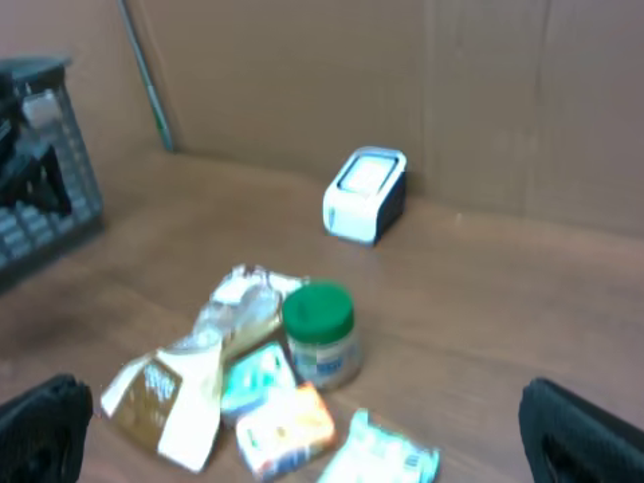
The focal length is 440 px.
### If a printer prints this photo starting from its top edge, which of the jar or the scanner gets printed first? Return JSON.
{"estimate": "the scanner"}

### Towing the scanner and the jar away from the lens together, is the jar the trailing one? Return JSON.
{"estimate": "yes"}

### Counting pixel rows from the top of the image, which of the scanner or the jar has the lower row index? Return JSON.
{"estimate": "the scanner"}

